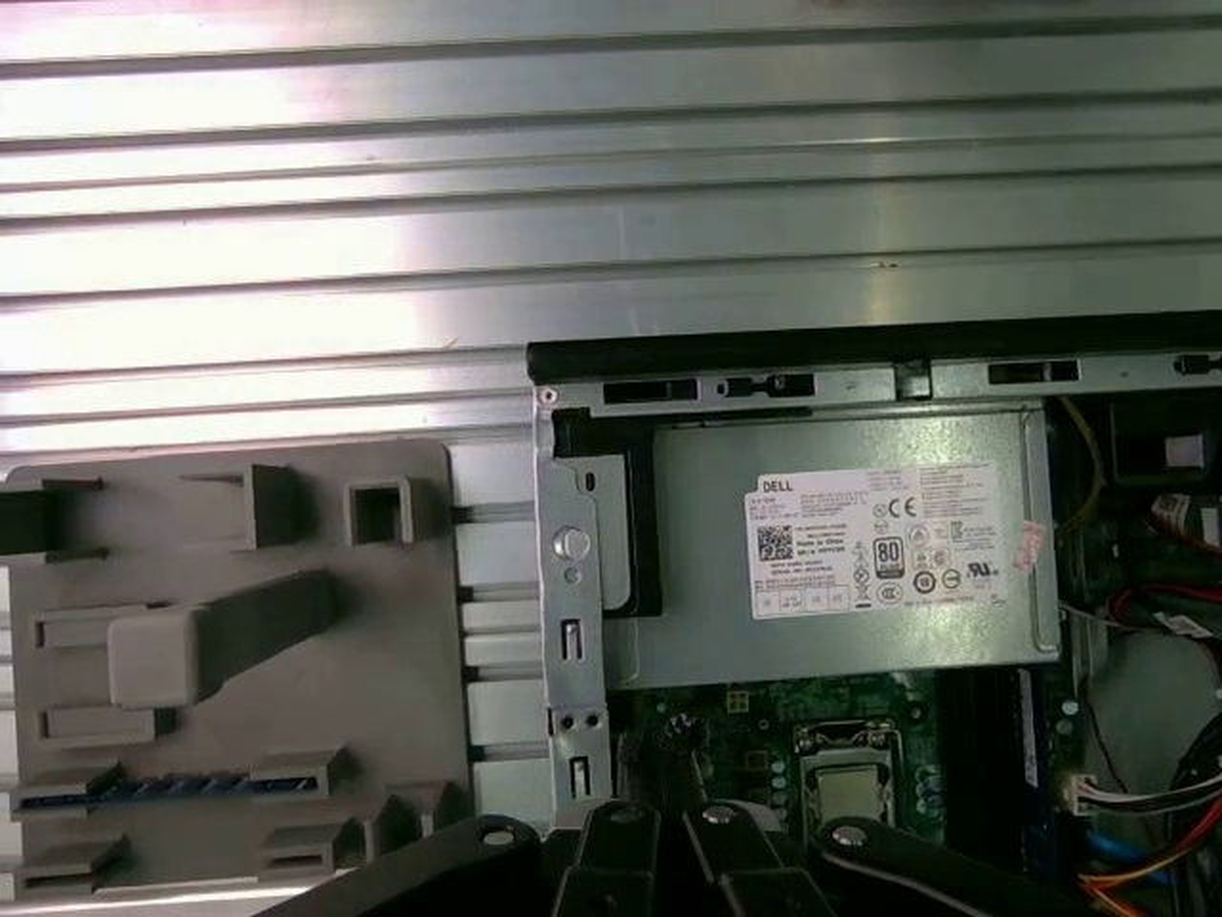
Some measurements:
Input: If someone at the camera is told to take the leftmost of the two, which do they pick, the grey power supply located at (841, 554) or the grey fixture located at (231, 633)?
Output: the grey fixture
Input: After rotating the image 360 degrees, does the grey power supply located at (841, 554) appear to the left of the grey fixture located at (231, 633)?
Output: no
